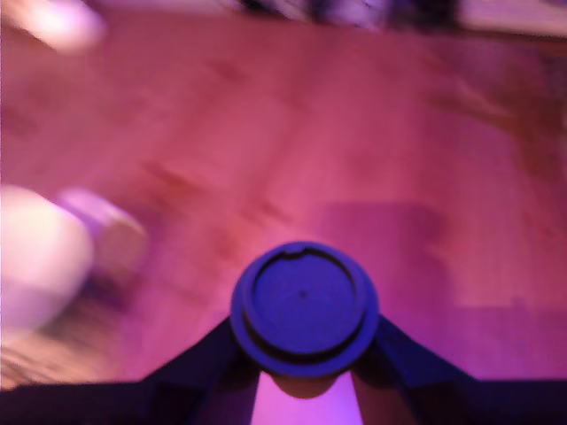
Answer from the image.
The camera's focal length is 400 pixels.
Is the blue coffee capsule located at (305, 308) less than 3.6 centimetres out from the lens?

nope

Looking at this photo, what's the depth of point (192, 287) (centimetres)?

Point (192, 287) sits about 26.4 centimetres away.

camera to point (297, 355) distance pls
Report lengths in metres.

About 0.081 metres from the camera.

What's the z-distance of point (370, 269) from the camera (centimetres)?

27.0 centimetres from the camera.

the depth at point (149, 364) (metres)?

Maybe 0.231 metres.

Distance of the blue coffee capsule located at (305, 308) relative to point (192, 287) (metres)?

0.190 metres or so.

